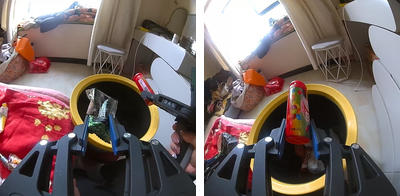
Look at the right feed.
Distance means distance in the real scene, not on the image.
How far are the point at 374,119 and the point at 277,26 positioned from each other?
4.810 ft

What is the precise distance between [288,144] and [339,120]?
220mm

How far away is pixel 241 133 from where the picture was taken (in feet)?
0.879

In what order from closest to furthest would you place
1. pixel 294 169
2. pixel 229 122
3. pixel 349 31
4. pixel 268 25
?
pixel 294 169 → pixel 229 122 → pixel 349 31 → pixel 268 25

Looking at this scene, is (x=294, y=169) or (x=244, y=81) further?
(x=244, y=81)

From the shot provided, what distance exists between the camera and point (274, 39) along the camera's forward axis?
1.073 m

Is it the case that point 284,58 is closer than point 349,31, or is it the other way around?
point 349,31

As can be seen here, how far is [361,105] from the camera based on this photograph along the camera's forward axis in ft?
2.105

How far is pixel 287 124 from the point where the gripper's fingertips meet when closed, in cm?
3.1

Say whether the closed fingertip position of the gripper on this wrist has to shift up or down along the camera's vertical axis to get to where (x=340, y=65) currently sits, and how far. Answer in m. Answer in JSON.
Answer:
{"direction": "up", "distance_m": 0.341}

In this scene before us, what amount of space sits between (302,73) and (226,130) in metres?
1.316

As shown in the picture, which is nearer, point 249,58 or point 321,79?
point 321,79

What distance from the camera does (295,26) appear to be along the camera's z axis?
729 millimetres

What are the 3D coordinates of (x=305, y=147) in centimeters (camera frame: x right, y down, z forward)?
(1.6, 20.1, 34.3)

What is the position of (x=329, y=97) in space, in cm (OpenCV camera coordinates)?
(6.4, -0.1, 21.1)

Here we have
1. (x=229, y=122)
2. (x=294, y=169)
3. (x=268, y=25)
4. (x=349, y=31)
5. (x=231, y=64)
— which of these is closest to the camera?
(x=294, y=169)

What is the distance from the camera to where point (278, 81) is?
1.459m

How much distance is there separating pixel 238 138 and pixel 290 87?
11.46 inches

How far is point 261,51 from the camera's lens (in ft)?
3.898

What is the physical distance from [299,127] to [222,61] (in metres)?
2.096

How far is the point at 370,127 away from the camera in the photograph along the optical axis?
0.495 meters

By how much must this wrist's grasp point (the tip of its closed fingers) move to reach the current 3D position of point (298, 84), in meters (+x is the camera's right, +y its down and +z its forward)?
(-0.001, -0.058, 0.011)

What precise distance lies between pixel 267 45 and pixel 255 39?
13.76 inches

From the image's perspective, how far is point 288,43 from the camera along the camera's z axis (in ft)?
3.615

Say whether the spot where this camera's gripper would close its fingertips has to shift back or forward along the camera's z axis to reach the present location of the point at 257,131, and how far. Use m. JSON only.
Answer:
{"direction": "forward", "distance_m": 0.106}

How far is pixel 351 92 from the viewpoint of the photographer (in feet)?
2.560

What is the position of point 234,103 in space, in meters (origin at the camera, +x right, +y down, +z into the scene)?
(-1.138, 0.099, 1.263)
